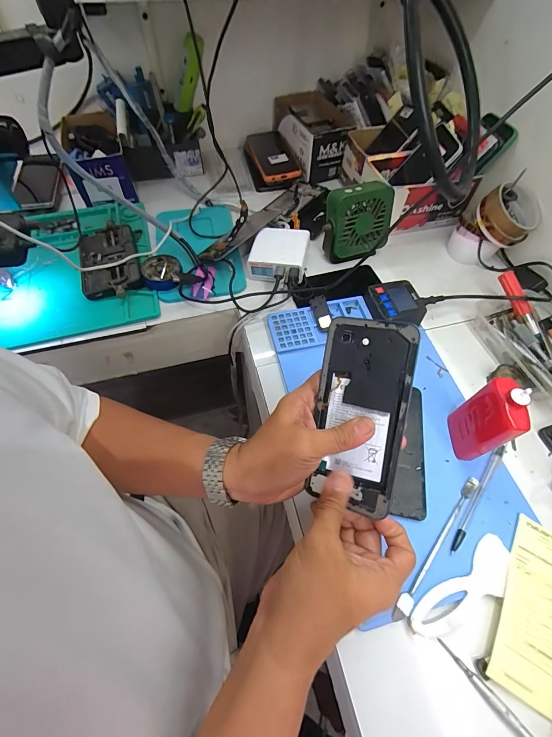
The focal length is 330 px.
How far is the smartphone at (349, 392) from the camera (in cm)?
28.4
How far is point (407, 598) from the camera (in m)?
0.328
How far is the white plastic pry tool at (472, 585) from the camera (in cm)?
31.3
